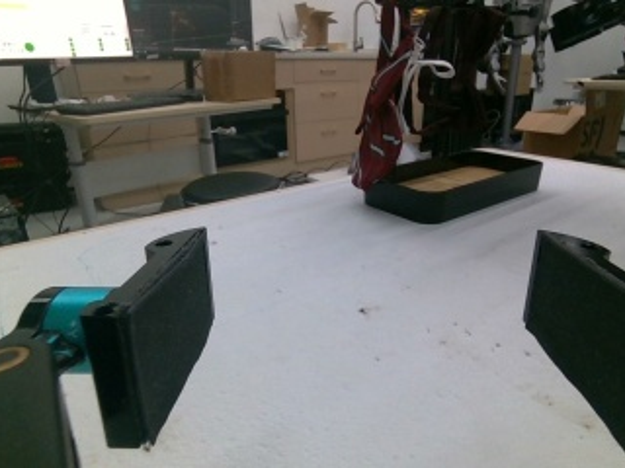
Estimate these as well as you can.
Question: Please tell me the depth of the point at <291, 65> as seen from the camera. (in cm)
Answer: 273.0 centimetres

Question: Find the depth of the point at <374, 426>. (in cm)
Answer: 16.9 centimetres

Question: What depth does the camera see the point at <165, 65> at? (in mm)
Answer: 2342 millimetres

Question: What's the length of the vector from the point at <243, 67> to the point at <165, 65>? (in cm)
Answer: 98.5 centimetres

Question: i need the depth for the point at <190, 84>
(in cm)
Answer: 192.6 centimetres

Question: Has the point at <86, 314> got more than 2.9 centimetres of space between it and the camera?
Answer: yes

